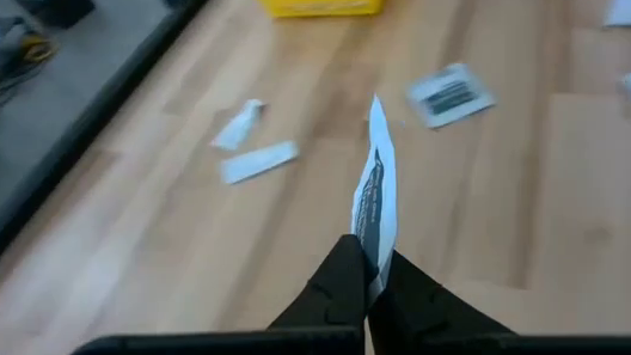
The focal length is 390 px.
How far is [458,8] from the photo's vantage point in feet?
1.173

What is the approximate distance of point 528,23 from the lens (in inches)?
12.63

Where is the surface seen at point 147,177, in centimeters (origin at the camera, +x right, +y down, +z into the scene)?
(-14.7, 0.0, 34.5)

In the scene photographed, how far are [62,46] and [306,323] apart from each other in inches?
119.80

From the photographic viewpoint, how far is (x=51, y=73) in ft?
7.634

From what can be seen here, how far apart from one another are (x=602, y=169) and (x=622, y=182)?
0.013 metres

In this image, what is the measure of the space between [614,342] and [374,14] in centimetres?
39.8

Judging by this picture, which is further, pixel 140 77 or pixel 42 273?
pixel 140 77

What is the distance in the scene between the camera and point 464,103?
0.949ft

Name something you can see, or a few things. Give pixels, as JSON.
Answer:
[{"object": "packet", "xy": [373, 195]}]

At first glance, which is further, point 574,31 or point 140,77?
point 140,77

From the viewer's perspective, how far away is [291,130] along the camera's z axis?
0.327 m

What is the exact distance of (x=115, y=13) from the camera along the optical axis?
8.392ft

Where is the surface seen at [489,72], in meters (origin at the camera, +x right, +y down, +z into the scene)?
(0.138, -0.083, 0.302)

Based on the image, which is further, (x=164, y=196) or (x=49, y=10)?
(x=49, y=10)

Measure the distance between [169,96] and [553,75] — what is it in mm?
352

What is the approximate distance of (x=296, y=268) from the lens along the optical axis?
0.826 ft

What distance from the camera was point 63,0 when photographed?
2.752 meters
